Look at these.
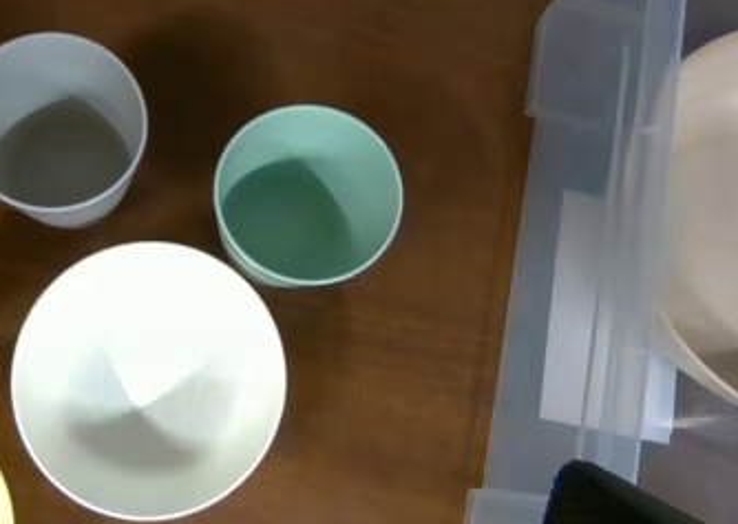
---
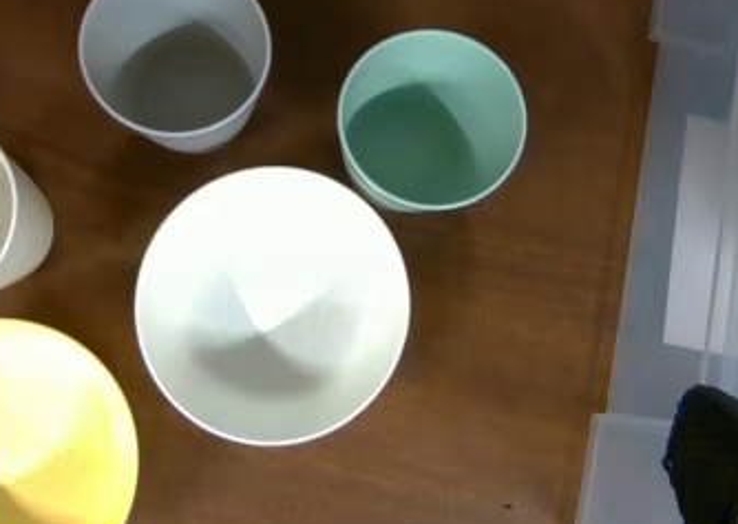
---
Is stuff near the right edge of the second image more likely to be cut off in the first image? No
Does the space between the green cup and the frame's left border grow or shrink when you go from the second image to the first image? Shrink
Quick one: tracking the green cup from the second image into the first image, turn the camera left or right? Left
